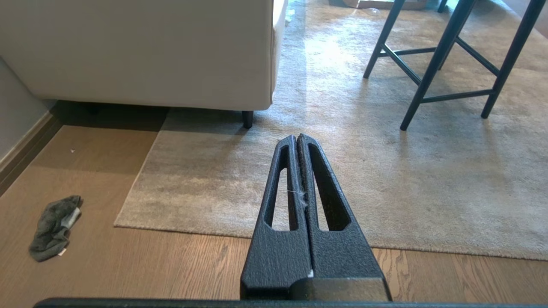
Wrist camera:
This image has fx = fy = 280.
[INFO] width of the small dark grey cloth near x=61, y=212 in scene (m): 0.081
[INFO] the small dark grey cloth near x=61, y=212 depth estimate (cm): 80.5
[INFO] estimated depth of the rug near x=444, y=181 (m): 0.937
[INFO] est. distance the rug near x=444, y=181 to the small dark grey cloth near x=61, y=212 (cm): 121.5
